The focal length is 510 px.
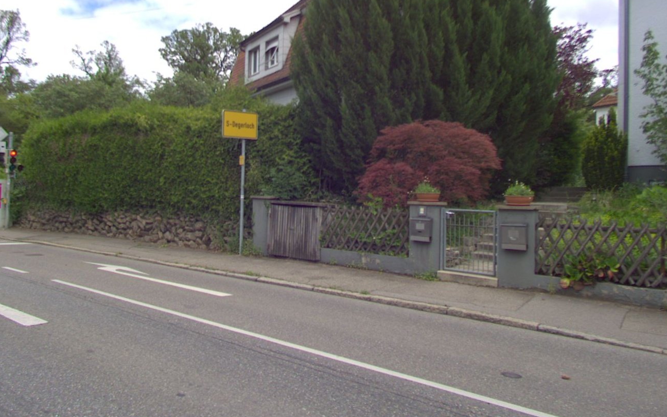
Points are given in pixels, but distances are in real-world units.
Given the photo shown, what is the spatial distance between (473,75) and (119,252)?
379 inches

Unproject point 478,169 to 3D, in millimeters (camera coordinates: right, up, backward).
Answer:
(2697, 730, -10139)

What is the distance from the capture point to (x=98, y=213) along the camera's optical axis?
15619mm

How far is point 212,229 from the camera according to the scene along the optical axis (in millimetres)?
12638

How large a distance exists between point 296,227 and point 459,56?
5.19 meters

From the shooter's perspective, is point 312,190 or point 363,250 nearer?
point 363,250

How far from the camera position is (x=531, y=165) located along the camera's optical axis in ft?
46.7

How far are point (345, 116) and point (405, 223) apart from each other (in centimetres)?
306

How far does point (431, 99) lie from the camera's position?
1184 cm

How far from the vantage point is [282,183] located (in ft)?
38.3

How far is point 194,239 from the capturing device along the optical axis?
13031mm

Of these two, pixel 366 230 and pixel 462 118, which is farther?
pixel 462 118

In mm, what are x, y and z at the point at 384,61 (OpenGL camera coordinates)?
(1053, 3022, -10881)

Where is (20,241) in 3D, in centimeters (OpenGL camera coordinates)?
(-981, -105, -1512)

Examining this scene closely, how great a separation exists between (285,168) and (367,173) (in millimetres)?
1880

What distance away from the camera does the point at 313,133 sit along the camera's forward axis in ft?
38.7

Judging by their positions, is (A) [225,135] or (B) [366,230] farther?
(A) [225,135]

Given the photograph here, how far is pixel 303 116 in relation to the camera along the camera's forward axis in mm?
11703

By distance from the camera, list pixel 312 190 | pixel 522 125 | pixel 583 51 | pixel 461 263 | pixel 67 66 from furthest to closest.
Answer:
pixel 67 66
pixel 583 51
pixel 522 125
pixel 312 190
pixel 461 263

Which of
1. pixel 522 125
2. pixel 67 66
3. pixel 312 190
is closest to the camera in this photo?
pixel 312 190

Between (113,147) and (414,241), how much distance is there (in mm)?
9461

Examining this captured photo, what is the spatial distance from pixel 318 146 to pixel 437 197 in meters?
3.32

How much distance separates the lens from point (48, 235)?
16980 mm
